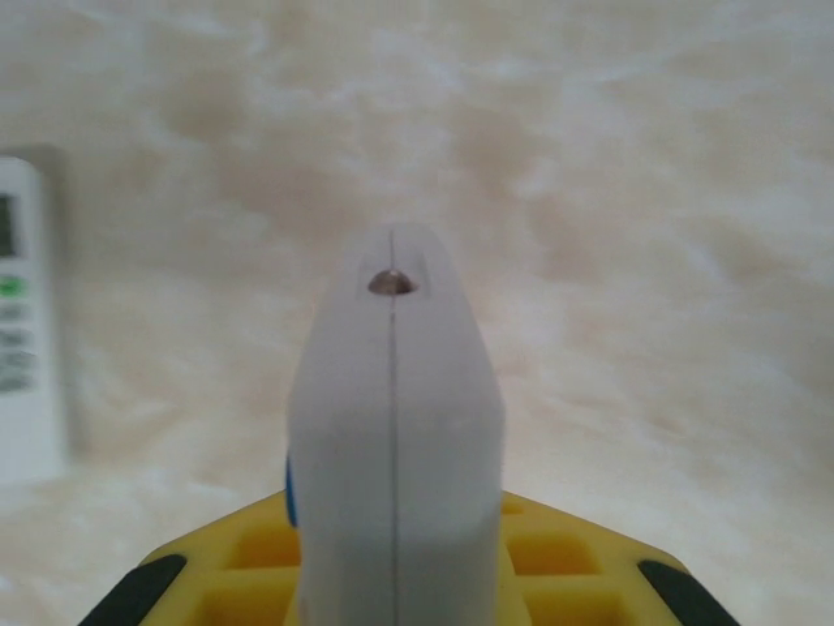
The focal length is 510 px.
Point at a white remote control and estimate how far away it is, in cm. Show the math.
Position in the image: (33, 404)
Edges: (34, 167), (34, 480)
Size in pixels = 480 - 167 = 313 px
Actual size ≈ 12.4 cm
Depth = focal length * actual size / size in pixels = 510 * 12.4 / 313 = 20.2 cm
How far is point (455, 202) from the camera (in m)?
0.233
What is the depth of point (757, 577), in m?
0.220
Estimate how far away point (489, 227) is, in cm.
23.2
